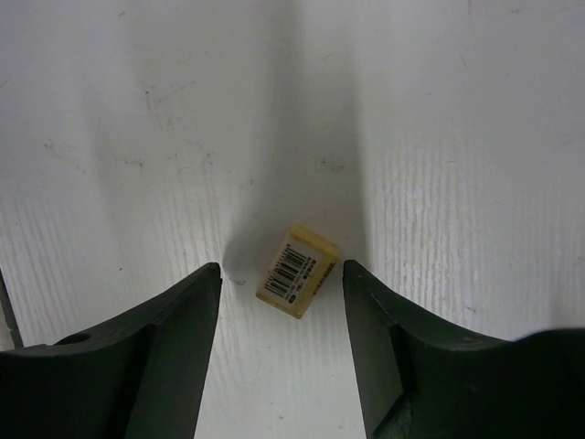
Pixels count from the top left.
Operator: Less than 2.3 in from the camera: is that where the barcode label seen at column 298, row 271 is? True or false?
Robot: False
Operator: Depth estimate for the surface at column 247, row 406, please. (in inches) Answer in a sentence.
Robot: Relative to the camera, the surface at column 247, row 406 sits at a depth of 6.8 in.
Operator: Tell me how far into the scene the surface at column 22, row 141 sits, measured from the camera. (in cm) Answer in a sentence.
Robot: In camera coordinates, the surface at column 22, row 141 has a depth of 15.3 cm.
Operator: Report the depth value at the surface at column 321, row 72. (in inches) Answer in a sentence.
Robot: In camera coordinates, the surface at column 321, row 72 has a depth of 5.3 in.
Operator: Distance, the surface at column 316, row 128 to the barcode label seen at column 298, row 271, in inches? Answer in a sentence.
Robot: A string stretched from the surface at column 316, row 128 to the barcode label seen at column 298, row 271 would measure 2.2 in.
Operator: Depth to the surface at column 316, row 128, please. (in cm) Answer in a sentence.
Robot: Looking through the camera, the surface at column 316, row 128 is about 14.0 cm away.
